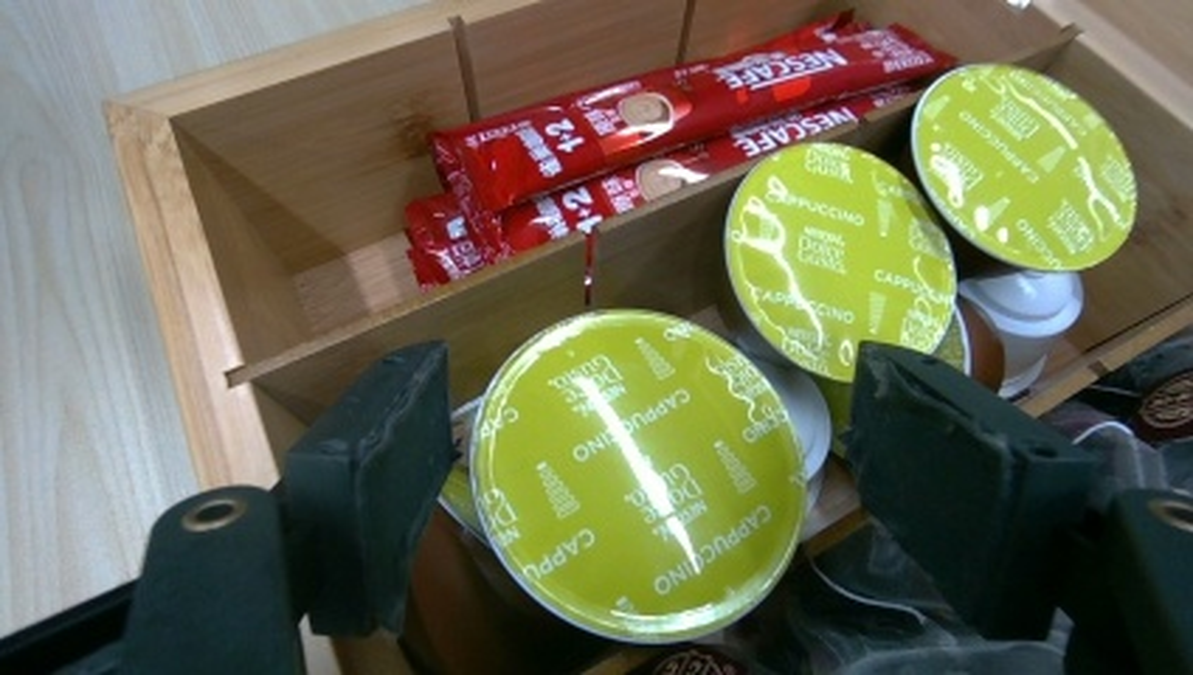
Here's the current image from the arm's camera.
Prompt: Imagine arms parked at each side of the frame. Which arm, right or left, would need to stretch less to reach the box at pixel (274, 161)?
Response: Left

Prompt: The box at pixel (274, 161) would fall on which page of a book spread, left or right, if the image is printed mirrored?
Response: Right

